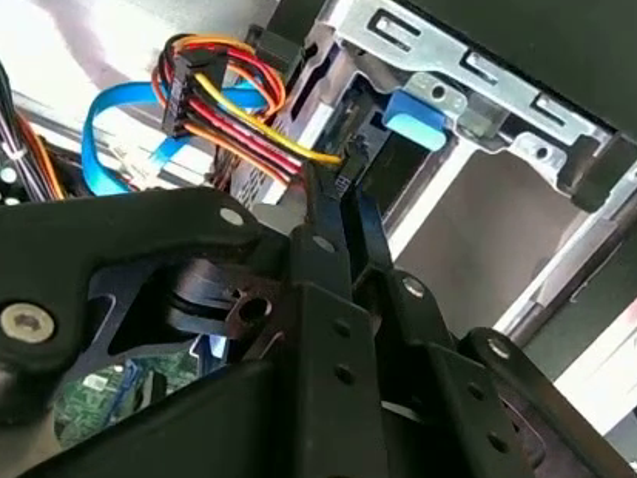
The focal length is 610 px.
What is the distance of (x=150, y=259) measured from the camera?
0.095 meters

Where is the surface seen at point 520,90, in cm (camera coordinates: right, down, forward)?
(4.8, -3.6, 15.0)

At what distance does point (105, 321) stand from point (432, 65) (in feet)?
0.309

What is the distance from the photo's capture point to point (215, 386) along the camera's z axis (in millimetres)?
83

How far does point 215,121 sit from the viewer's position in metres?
0.161

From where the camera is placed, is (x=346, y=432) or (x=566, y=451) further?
(x=566, y=451)

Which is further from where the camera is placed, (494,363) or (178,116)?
(178,116)

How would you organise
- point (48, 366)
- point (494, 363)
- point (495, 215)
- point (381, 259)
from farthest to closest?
point (495, 215), point (381, 259), point (494, 363), point (48, 366)

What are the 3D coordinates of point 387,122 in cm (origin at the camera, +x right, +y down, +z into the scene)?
(1.8, -3.0, 15.9)

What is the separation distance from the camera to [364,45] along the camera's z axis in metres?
0.140

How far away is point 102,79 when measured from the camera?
11.85 inches

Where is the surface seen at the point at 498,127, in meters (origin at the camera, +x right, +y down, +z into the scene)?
(0.048, -0.030, 0.166)

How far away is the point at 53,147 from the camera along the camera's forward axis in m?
0.306

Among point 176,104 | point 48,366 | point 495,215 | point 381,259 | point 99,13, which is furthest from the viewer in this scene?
point 99,13

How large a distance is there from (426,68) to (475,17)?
0.051 ft

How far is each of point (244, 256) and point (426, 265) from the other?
0.599ft

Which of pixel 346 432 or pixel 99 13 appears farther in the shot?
pixel 99 13

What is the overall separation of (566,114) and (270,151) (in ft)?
0.248

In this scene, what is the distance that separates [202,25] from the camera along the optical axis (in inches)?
11.58

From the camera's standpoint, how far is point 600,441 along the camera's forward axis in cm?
10.8

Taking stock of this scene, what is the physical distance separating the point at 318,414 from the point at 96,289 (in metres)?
0.037

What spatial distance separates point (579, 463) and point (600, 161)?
8.9cm

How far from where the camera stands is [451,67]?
144mm
